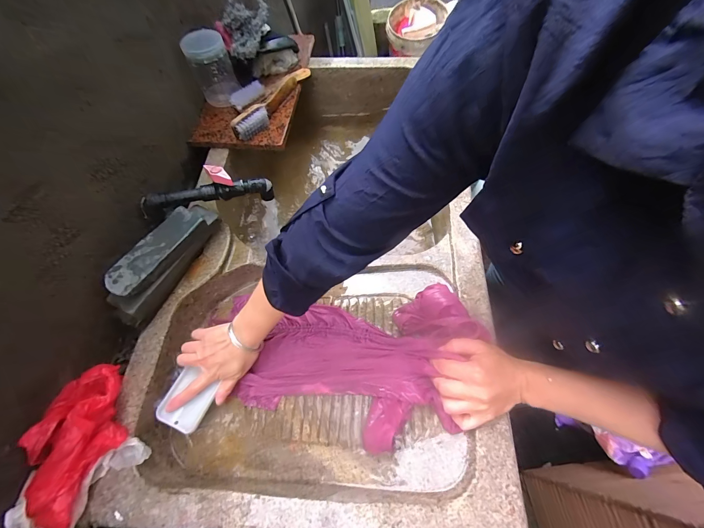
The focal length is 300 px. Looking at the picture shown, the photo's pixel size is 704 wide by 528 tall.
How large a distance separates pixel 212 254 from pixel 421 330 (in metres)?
0.37

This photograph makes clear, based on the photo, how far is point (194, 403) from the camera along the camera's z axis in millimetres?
447

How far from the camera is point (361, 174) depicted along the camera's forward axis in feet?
0.87

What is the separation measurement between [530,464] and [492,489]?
33.68 inches

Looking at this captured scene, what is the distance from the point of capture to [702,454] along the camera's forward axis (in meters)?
0.27

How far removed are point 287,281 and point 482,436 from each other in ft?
1.04

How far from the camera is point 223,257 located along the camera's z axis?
20.33 inches

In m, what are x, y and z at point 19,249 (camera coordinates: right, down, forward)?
(-0.368, -0.017, 0.330)

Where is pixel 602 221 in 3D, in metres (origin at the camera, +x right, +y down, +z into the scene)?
(0.152, -0.026, 0.182)

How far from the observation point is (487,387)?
0.36 metres

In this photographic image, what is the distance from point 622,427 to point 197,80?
876 millimetres

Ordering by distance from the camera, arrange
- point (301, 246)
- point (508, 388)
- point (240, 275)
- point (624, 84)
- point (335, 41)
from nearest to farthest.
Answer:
point (624, 84) → point (301, 246) → point (508, 388) → point (240, 275) → point (335, 41)

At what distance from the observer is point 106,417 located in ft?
1.26

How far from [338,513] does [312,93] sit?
0.93m

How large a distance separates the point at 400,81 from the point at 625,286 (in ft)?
2.56

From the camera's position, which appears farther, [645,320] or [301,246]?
[301,246]

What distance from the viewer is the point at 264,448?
437 millimetres

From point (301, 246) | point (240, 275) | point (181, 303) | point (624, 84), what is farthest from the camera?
point (240, 275)

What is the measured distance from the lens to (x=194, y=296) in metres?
0.50

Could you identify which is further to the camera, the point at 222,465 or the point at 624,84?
the point at 222,465

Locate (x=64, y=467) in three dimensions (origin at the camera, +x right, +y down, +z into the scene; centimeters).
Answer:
(-32.4, 22.9, 33.6)

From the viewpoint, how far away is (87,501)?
355 millimetres

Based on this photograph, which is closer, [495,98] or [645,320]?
[495,98]
